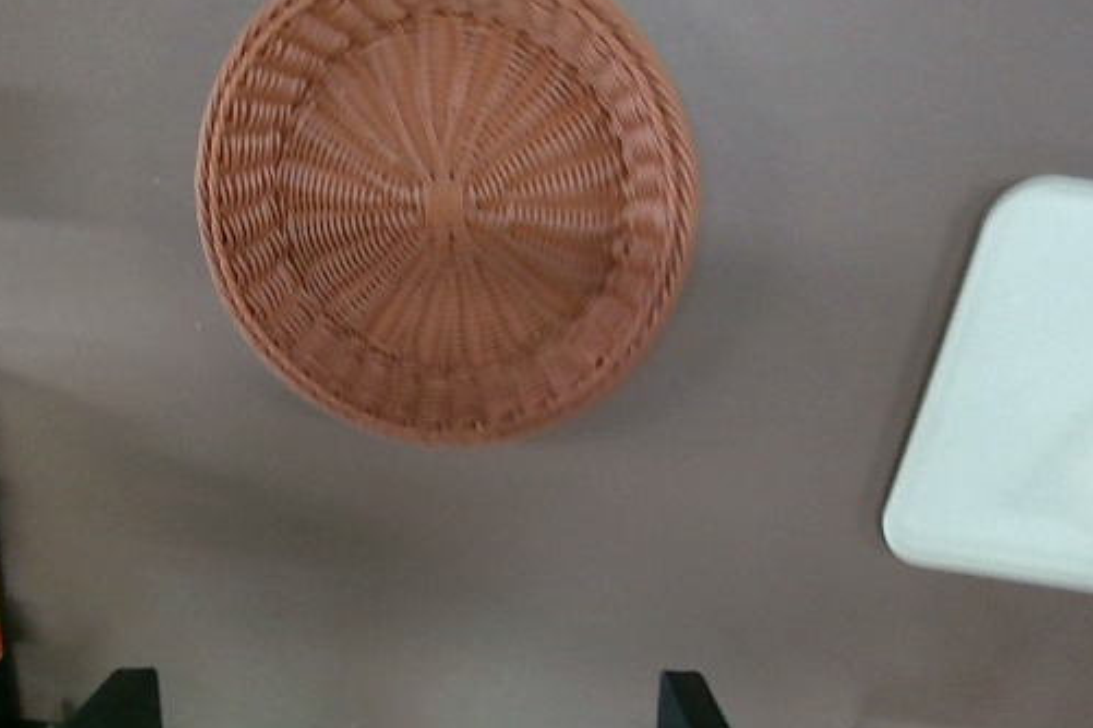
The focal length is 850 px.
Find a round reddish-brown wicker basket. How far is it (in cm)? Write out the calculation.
Position in the image: (446, 162)
Opposite edges: (199, 189), (697, 189)
Span in pixels = 697 - 199 = 498 px
Real span ≈ 28.9 cm
Distance = focal length * real span / span in pixels = 850 * 28.9 / 498 = 49.3 cm
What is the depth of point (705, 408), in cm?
57.6
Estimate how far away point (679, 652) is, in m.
0.65
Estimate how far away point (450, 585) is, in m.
0.65
